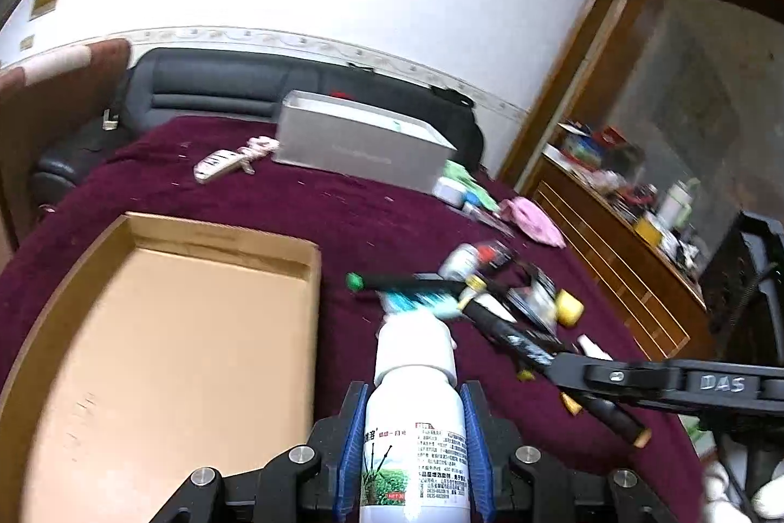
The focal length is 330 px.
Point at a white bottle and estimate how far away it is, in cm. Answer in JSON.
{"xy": [414, 500], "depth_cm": 8.1}
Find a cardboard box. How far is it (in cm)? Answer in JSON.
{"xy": [167, 358], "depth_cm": 19.0}
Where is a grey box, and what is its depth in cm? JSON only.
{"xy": [324, 133], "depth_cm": 44.7}
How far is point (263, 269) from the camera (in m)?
0.29
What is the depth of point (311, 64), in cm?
114.6
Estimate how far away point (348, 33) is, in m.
1.18
